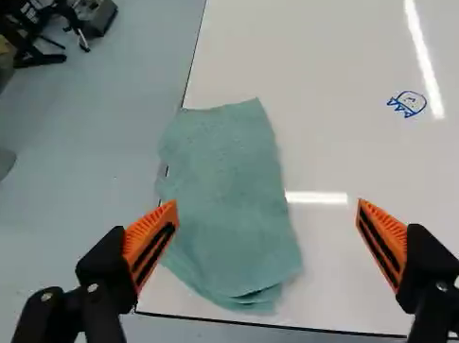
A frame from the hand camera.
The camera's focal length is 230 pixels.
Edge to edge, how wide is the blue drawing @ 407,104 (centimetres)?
3.6 centimetres.
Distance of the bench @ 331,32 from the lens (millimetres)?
373 millimetres.
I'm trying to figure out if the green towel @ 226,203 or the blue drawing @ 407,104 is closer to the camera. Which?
The green towel.
